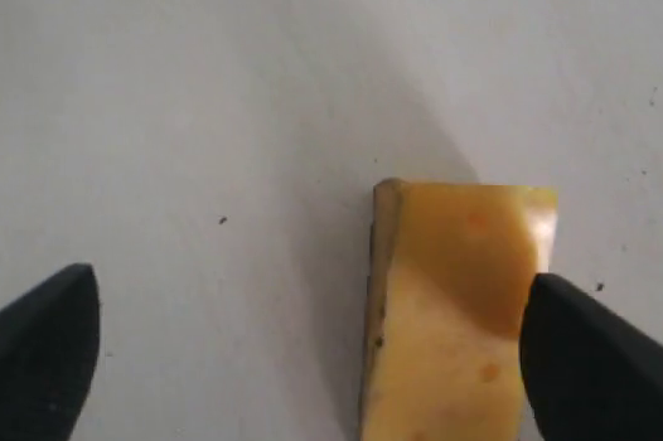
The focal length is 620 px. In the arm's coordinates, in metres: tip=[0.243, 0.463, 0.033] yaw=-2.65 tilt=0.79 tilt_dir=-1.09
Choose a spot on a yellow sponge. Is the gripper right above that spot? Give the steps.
Yellow sponge: pixel (460, 326)
Spot straight below the gripper: (317, 339)
Offset right in the picture ~ 0.028 m
Offset up in the picture ~ 0.000 m
Picture right, in the arm's axes = (cos(yaw), sin(yaw)) = (cos(-2.65), sin(-2.65)) = (-0.882, -0.472)
Picture up, in the arm's axes = (-sin(yaw), cos(yaw)) = (0.472, -0.882)
Move = offset right * picture right + offset up * picture up = 0.028 * (-0.882, -0.472) + 0.000 * (0.472, -0.882) = (-0.025, -0.013) m
New position = tip + move = (0.243, 0.463) + (-0.025, -0.013) = (0.218, 0.450) m
Length of the move = sqrt((-0.025)**2 + (-0.013)**2) = 0.028 m
Lined up (within 0.02 m)? 0.028 >= 0.02, so no
